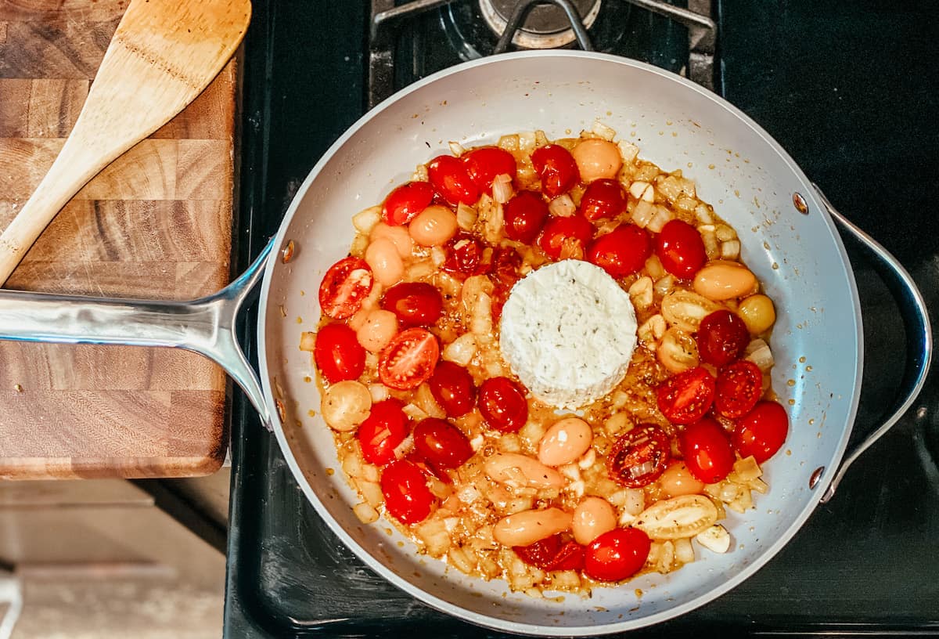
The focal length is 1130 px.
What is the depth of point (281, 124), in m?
0.616
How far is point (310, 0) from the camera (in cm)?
62.8
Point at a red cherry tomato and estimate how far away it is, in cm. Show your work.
Location: (620, 250)
Endpoints: (587, 258), (651, 241)
Apparent span = sqrt((651 - 587)^2 + (258 - 241)^2) = 66 px
True span ≈ 3.4 cm
Distance from the camera = focal length * true span / apparent span = 1130 * 3.4 / 66 = 58.2 cm
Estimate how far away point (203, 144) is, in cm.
59.8
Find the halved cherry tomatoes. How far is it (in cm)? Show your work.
Location: (639, 456)
Endpoints: (613, 480), (663, 432)
Apparent span = sqrt((663 - 613)^2 + (480 - 432)^2) = 69 px
True span ≈ 3.5 cm
Distance from the camera = focal length * true span / apparent span = 1130 * 3.5 / 69 = 57.3 cm
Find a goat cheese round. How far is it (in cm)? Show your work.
Location: (569, 333)
Endpoints: (563, 261), (573, 408)
Apparent span = sqrt((573 - 563)^2 + (408 - 261)^2) = 147 px
True span ≈ 7.3 cm
Distance from the camera = focal length * true span / apparent span = 1130 * 7.3 / 147 = 56.1 cm
